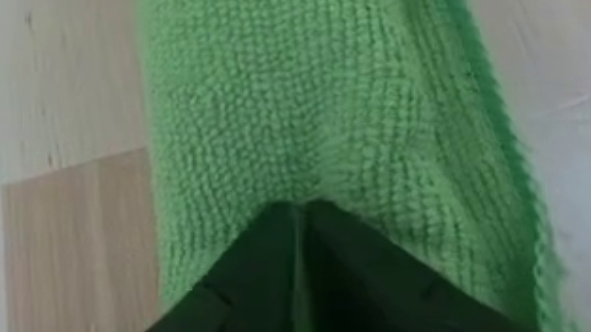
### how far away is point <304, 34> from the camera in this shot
Somewhere near 4.5 inches.

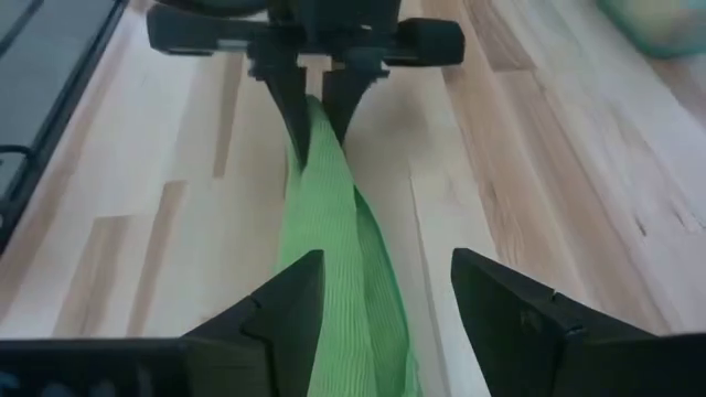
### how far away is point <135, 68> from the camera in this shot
Somewhere near 12.9 inches.

